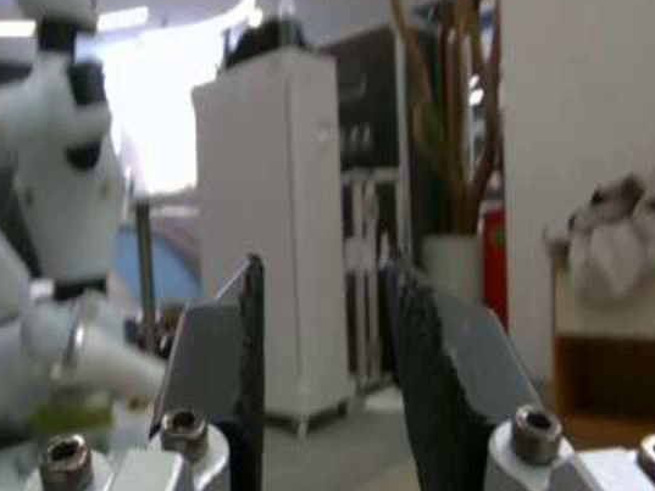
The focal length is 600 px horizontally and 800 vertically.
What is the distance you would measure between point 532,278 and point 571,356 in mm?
514

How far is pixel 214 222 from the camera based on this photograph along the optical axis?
2354mm

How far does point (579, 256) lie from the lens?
1.68 metres

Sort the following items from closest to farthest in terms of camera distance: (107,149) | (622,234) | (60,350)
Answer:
(60,350) → (107,149) → (622,234)

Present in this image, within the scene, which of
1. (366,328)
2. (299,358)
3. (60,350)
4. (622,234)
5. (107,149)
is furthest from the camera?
(366,328)

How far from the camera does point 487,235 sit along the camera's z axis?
2.48 meters

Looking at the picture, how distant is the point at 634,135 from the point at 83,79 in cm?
176.5

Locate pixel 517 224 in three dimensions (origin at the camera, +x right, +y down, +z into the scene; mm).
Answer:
(719, -54, 2332)

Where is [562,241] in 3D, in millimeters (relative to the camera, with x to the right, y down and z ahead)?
(669, -4, 1755)

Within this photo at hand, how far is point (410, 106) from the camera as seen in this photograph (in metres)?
2.74

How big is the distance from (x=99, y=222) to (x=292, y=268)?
0.91m

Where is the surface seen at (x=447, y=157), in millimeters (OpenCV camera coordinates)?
(504, -276, 2609)

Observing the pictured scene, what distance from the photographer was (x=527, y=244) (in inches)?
90.71

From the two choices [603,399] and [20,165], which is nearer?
[20,165]

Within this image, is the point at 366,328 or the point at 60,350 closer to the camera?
the point at 60,350

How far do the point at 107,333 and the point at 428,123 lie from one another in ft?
5.99

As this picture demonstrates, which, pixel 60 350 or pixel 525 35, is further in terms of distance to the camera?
pixel 525 35

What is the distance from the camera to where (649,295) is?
161.4cm

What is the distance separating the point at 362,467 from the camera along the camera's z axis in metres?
1.82

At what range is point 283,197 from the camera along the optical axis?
212.9 cm

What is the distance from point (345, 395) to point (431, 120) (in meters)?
0.99

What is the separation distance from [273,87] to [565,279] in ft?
3.52

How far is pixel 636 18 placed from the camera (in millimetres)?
2086
